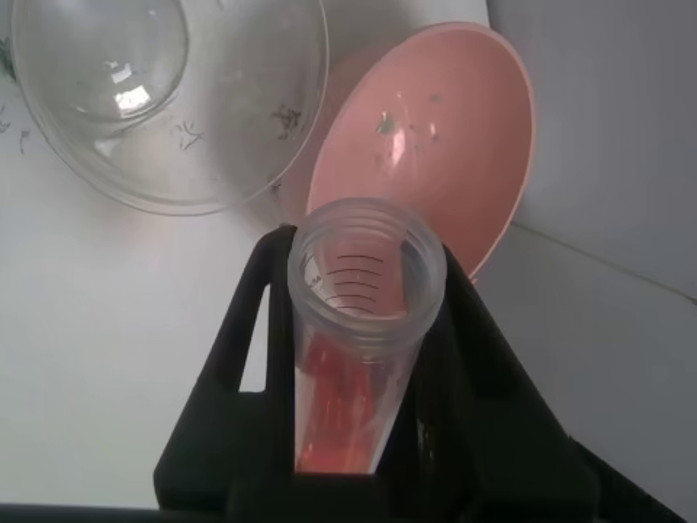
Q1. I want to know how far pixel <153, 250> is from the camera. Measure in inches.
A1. 9.4

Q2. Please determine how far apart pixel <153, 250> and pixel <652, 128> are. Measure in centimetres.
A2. 28.9

